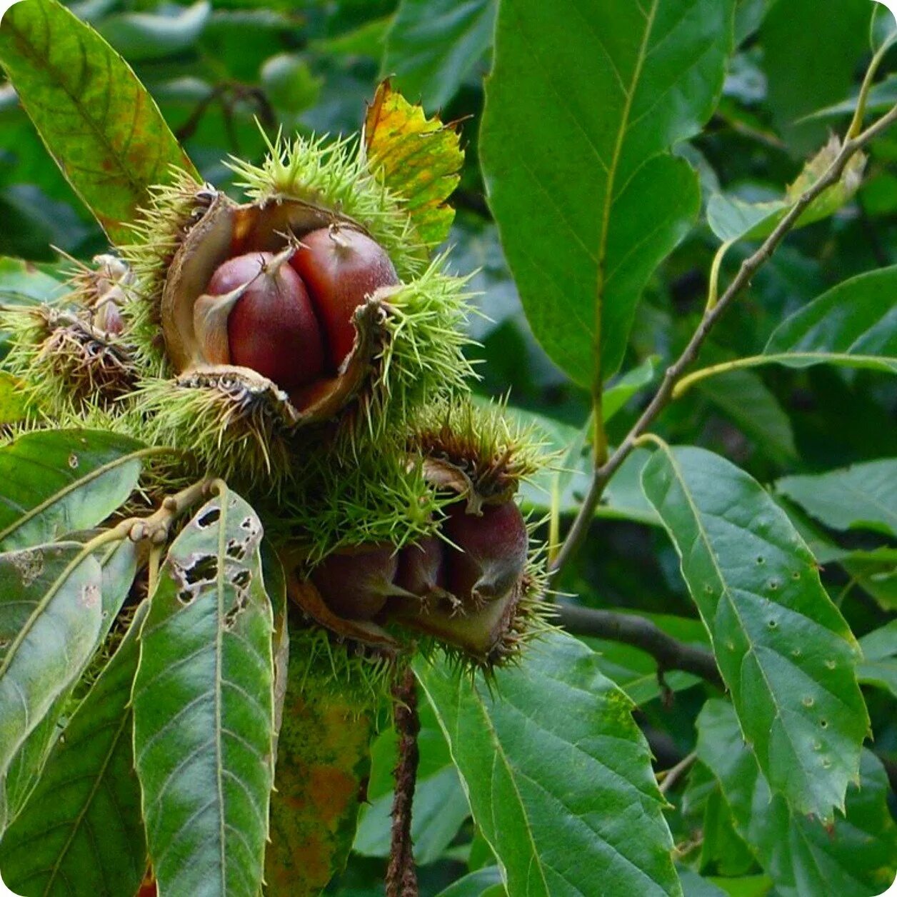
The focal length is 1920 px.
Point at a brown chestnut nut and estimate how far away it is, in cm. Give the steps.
Position in the image: (271, 321)
Edges: (238, 256), (303, 385)
Size in the image = √((303 - 238)² + (385 - 256)²) = 144 px
Physical size ≈ 2.7 cm
Depth = focal length · physical size / size in the image = 1920 · 2.7 / 144 = 36.0 cm
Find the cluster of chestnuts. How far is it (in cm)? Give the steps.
Position in the image: (438, 580)
Edges: (321, 595), (525, 565)
Size in the image = √((525 - 321)² + (595 - 565)²) = 206 px
Physical size ≈ 4.0 cm
Depth = focal length · physical size / size in the image = 1920 · 4.0 / 206 = 37.3 cm
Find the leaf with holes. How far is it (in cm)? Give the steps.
Position in the image: (765, 623)
Edges: (690, 448), (840, 806)
Size in the image = √((840 - 690)² + (806 - 448)²) = 388 px
Physical size ≈ 8.7 cm
Depth = focal length · physical size / size in the image = 1920 · 8.7 / 388 = 43.1 cm
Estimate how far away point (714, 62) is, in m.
0.443
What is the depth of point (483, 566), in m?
0.374
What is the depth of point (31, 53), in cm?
41.3
